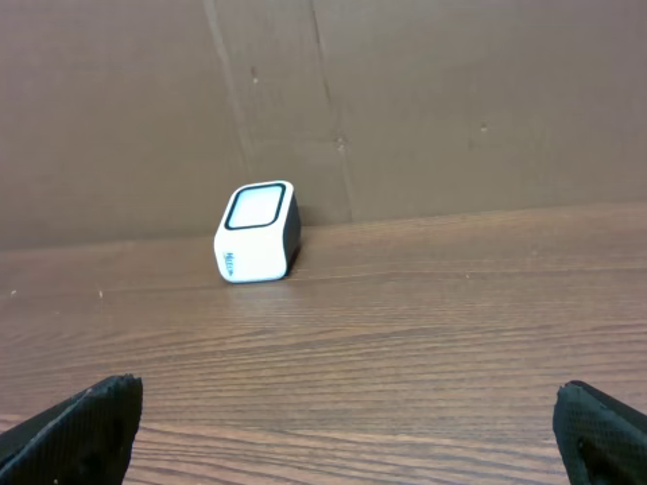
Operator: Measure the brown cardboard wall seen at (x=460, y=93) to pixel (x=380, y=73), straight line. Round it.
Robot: 10 centimeters
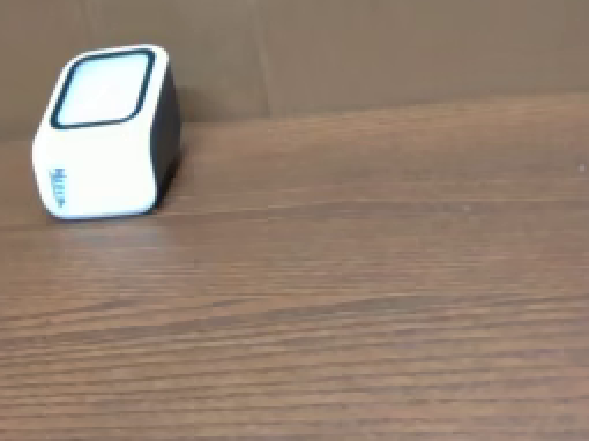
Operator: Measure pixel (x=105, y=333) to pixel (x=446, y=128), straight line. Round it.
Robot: 30 centimeters
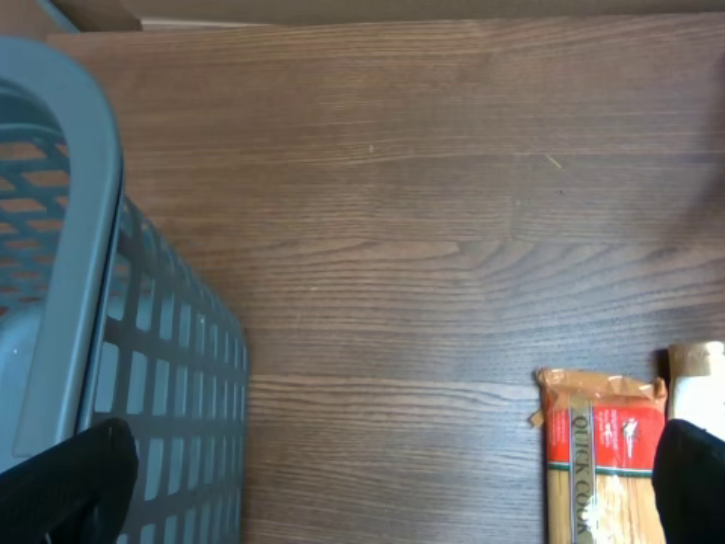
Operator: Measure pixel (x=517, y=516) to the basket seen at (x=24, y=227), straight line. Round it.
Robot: 40 centimeters
